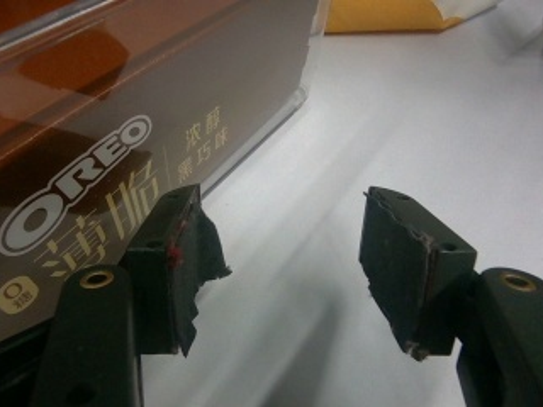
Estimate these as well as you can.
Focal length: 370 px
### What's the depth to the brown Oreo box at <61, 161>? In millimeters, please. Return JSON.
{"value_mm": 71}

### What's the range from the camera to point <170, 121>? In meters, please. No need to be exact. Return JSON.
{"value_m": 0.10}

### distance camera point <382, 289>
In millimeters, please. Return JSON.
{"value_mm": 83}

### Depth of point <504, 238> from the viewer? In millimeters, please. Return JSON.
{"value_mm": 142}

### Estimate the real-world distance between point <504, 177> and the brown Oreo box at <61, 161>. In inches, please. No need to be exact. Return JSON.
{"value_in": 7}

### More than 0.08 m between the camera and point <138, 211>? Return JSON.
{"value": true}

